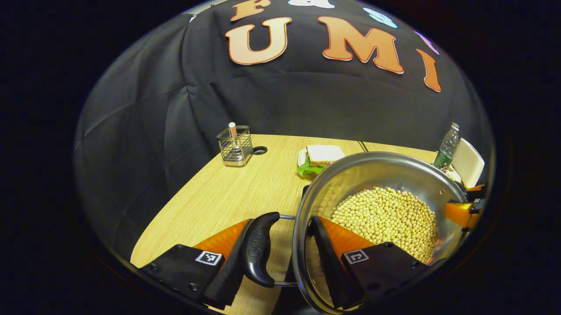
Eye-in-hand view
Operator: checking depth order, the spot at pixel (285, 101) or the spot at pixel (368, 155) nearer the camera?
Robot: That's the spot at pixel (368, 155).
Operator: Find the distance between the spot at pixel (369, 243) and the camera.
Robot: The depth is 6.8 centimeters.
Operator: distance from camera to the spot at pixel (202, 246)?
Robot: It's 7.1 centimeters away.
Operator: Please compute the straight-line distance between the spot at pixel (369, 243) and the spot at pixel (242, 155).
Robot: About 39.0 centimeters.
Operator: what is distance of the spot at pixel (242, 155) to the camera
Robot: 40.7 centimeters.
